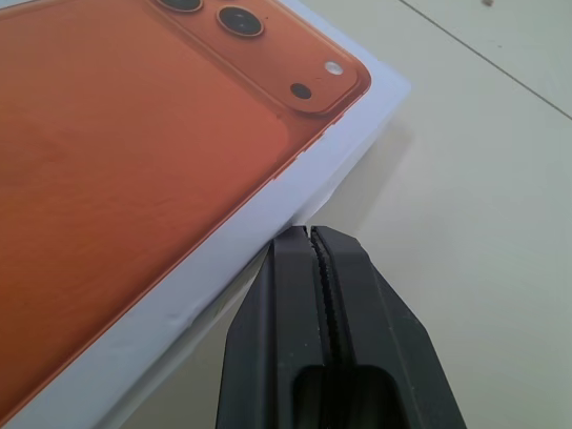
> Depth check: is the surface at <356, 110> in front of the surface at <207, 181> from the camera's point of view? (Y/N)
N.
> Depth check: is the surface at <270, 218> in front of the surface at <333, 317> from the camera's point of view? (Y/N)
N.
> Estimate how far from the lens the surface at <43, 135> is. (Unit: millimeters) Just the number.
86
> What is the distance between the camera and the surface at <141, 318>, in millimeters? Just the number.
73
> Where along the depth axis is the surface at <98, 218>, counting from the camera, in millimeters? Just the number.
80
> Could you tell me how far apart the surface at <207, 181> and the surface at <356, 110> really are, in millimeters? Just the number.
51
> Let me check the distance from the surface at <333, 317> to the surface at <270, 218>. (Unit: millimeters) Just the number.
32
